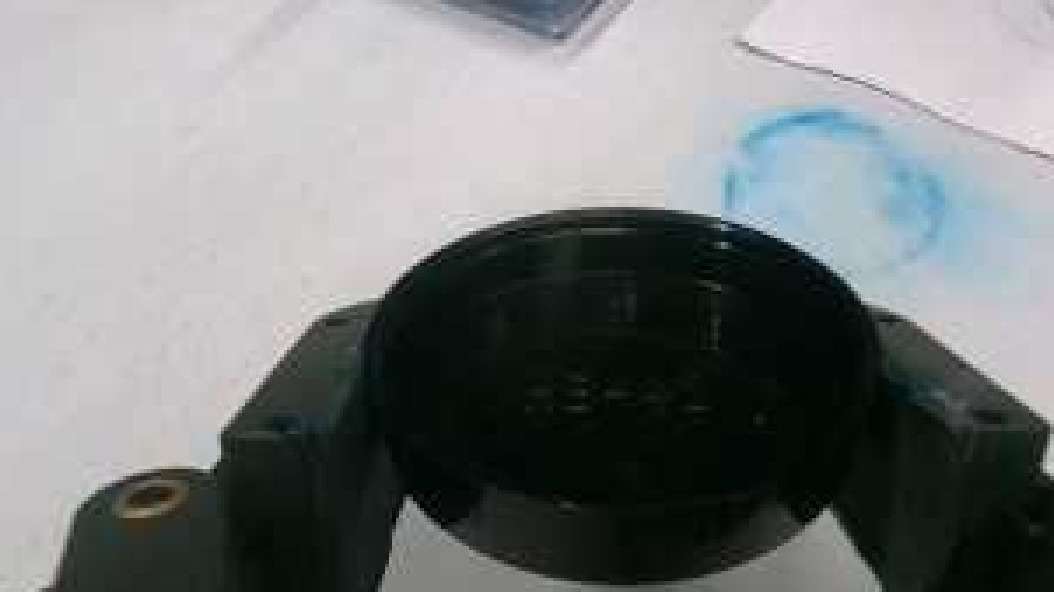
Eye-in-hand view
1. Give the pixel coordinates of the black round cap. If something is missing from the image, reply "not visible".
(x=621, y=362)
